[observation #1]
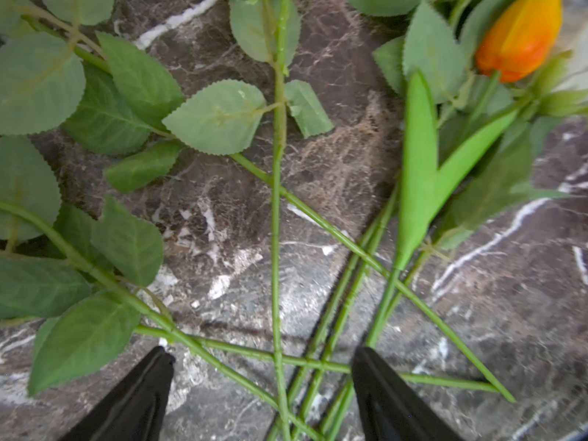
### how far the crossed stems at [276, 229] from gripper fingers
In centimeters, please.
7.0 cm.

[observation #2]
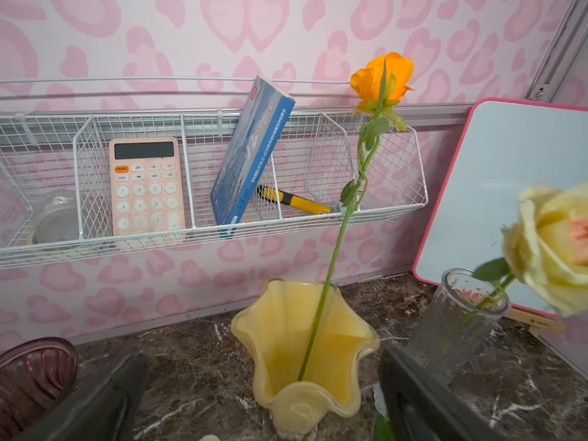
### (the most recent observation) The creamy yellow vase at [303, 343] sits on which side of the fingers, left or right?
Right.

